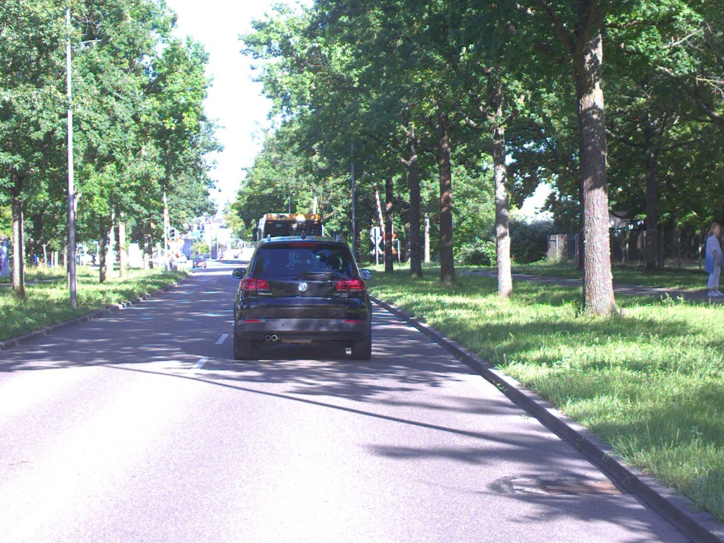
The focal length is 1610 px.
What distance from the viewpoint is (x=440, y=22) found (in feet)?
116

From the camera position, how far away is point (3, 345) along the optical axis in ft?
83.4

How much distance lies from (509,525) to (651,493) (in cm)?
123

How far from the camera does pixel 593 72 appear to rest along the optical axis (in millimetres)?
25689

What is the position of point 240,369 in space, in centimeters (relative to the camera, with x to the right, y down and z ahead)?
(-150, 121, 1989)

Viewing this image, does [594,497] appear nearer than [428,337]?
Yes

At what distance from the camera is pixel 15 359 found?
2371cm

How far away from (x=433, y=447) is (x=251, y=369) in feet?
25.8

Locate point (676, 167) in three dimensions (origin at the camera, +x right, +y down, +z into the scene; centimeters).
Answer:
(1224, -403, 6239)

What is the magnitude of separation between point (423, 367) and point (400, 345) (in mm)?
4669

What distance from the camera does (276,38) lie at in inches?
1953

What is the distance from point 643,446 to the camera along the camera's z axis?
428 inches

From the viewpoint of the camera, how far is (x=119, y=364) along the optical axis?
21.6 m

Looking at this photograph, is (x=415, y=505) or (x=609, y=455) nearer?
(x=415, y=505)

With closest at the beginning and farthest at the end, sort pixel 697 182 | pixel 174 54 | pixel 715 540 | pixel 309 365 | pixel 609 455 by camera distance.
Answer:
pixel 715 540 < pixel 609 455 < pixel 309 365 < pixel 174 54 < pixel 697 182

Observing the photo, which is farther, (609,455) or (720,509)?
(609,455)

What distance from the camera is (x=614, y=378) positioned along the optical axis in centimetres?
1579

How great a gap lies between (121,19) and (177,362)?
26192 millimetres

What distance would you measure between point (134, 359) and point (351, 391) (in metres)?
6.09

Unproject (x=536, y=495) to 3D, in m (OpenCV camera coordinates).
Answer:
(1.09, 1.40, 10.07)

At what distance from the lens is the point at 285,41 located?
49.8 m

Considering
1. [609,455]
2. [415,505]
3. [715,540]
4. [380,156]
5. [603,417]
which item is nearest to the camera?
[715,540]

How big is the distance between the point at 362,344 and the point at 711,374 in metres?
6.11
